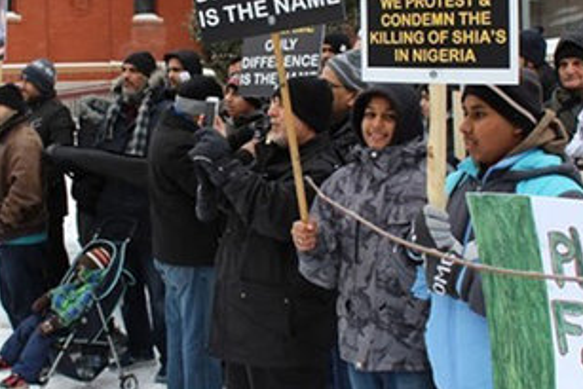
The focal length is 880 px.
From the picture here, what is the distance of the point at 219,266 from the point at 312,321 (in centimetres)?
58

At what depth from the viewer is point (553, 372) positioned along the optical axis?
283cm

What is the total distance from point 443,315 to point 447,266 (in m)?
0.21

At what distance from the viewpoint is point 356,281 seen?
3844 millimetres

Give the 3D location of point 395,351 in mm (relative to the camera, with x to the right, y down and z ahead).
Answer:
(426, 644, 3711)

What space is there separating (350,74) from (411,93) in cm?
119

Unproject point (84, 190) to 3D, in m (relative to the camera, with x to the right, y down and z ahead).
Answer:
(-1.58, -0.03, 6.70)

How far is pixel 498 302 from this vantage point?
2.95 meters

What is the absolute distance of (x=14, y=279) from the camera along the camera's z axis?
23.2 ft

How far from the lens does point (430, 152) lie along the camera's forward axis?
3.27 metres

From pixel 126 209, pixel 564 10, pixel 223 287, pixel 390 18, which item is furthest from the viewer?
pixel 564 10

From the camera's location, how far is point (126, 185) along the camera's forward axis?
6.55 m

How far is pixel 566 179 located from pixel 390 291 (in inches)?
41.0

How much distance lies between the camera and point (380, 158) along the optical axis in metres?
3.80

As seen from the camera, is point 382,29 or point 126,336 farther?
point 126,336

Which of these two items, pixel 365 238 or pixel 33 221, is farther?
pixel 33 221

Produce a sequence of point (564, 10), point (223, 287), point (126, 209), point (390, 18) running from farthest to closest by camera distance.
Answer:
point (564, 10) > point (126, 209) > point (223, 287) > point (390, 18)

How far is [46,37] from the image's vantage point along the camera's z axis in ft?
88.0

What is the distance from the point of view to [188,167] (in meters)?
5.41

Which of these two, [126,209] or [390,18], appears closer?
[390,18]

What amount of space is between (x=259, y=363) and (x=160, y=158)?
183cm

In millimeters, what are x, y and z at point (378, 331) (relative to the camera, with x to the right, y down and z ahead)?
(361, 565, 3749)

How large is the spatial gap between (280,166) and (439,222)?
1288 millimetres
